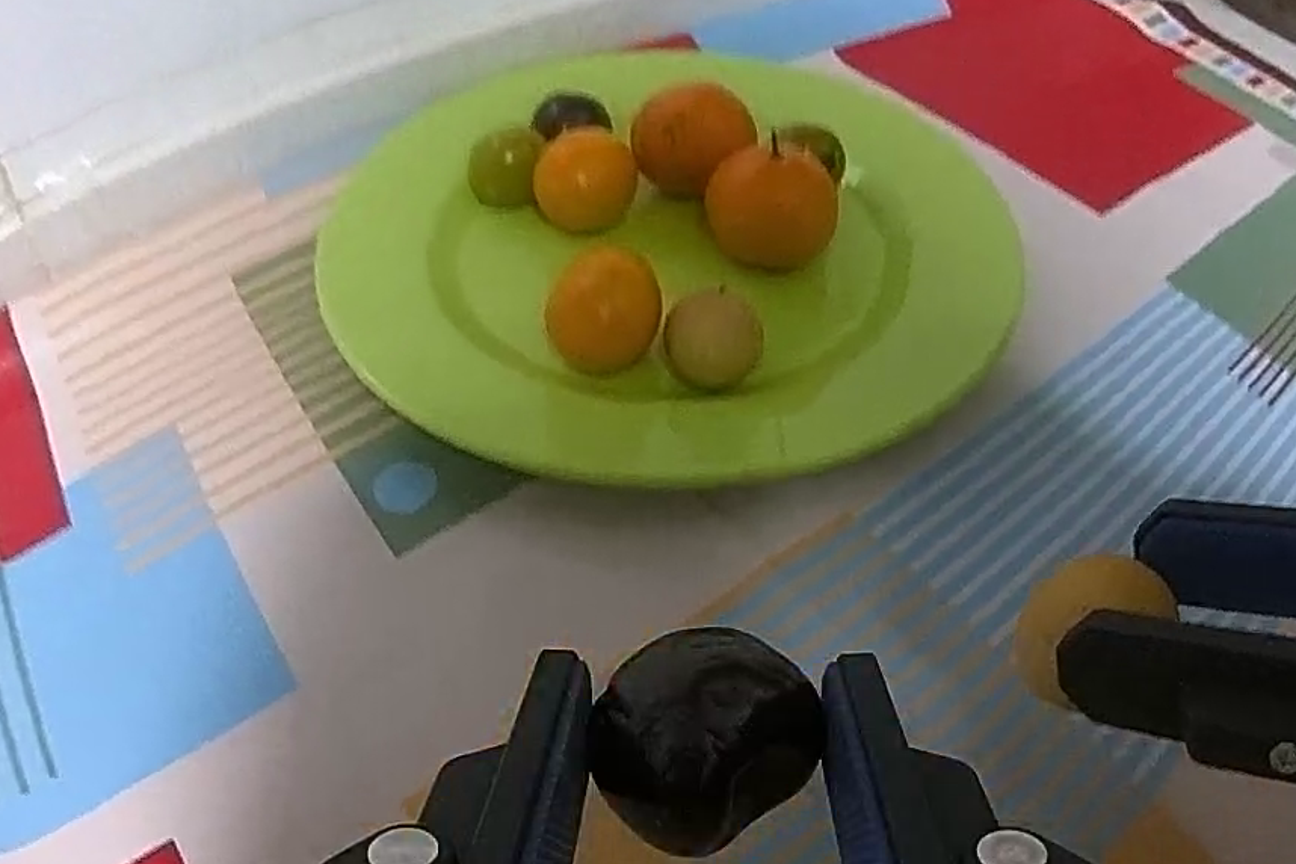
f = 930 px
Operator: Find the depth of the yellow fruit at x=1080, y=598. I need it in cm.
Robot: 13.5
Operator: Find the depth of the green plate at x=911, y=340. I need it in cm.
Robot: 25.6
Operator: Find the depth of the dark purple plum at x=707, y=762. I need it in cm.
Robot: 10.7
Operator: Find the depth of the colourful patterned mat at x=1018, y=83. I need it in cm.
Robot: 39.7
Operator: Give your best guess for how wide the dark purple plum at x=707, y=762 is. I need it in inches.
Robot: 1.2
